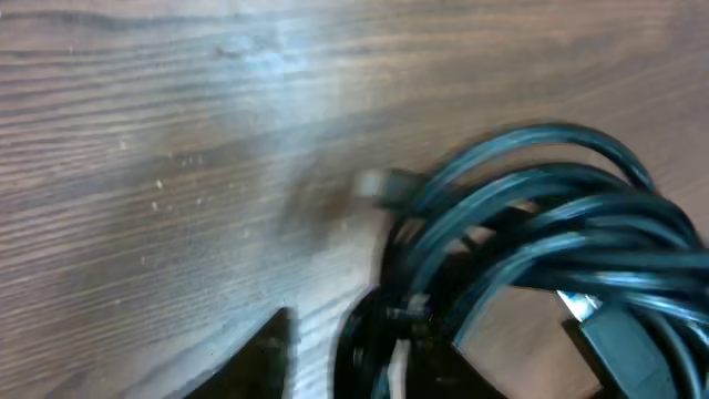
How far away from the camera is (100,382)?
0.179 meters

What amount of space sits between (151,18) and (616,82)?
0.296 meters

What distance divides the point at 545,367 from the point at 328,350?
0.186 metres

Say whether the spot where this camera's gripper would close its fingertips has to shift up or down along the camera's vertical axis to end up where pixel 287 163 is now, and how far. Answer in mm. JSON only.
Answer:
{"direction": "up", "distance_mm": 53}

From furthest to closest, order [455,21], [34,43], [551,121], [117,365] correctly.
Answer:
1. [551,121]
2. [455,21]
3. [117,365]
4. [34,43]

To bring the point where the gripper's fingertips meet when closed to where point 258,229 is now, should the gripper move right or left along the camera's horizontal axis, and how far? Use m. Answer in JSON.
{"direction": "left", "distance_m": 0.051}

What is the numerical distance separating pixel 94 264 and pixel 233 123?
9.3cm

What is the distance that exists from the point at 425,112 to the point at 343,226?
0.082 metres

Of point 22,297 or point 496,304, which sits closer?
point 22,297

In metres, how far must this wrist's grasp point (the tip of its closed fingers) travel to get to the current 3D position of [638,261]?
0.091

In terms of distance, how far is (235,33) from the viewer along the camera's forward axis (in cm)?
17.1

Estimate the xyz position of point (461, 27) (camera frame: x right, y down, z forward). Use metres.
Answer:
(0.062, -0.101, 0.209)

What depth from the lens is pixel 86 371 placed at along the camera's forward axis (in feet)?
0.579

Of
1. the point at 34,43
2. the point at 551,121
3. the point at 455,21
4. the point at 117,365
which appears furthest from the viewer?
the point at 551,121

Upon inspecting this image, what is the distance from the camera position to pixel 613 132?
26.4cm

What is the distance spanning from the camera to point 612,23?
24.6 cm

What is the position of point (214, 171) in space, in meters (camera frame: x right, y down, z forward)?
(-0.070, -0.014, 0.179)

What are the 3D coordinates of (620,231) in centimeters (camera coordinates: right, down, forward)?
(8.4, 1.0, 11.3)

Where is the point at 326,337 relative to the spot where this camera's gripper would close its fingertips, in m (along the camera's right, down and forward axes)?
(-0.017, 0.049, 0.121)

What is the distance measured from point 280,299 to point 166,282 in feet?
0.195

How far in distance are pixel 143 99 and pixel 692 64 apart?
0.383 metres

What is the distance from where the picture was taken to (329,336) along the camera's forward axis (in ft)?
0.712

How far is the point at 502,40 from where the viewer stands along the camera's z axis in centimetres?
22.0

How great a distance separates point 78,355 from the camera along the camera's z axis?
0.174 meters

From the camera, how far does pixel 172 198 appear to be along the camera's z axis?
0.575 ft

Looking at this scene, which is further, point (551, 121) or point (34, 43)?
point (551, 121)
